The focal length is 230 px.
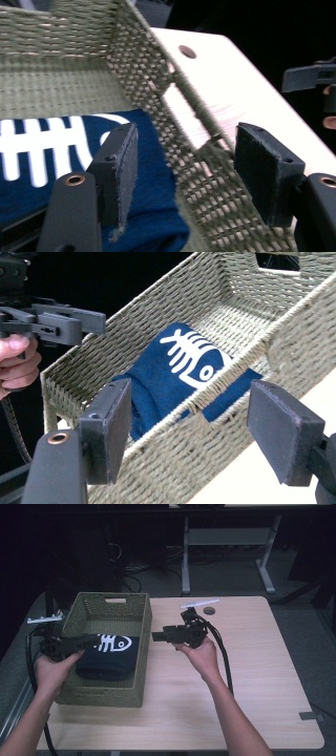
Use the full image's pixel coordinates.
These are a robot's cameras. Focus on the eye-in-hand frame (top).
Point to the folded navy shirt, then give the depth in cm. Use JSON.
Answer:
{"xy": [38, 172], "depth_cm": 19.0}

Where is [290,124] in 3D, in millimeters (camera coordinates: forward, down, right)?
(573, -4, 308)

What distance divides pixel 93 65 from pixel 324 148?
581 millimetres

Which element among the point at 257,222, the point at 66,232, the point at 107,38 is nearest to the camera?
the point at 66,232

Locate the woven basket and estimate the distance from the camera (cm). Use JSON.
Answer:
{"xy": [191, 158], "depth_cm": 26.0}

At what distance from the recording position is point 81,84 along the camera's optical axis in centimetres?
33.0

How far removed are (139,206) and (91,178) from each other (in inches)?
6.05

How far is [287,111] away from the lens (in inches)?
23.95

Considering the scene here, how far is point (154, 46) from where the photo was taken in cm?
27.5

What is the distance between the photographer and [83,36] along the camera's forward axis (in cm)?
33.2

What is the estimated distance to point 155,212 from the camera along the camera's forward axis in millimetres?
210

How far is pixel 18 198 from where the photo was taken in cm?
17.3

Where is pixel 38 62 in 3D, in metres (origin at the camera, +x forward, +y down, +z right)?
(0.318, -0.089, -0.182)

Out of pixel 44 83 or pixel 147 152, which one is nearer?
pixel 147 152

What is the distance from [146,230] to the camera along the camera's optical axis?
0.195 meters

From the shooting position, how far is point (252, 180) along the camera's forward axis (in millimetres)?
88

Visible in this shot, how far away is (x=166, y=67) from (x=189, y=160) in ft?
0.361

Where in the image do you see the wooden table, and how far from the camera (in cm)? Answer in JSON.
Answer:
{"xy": [239, 88], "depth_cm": 55.7}

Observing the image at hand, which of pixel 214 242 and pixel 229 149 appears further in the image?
pixel 214 242

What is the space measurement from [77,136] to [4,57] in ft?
0.590
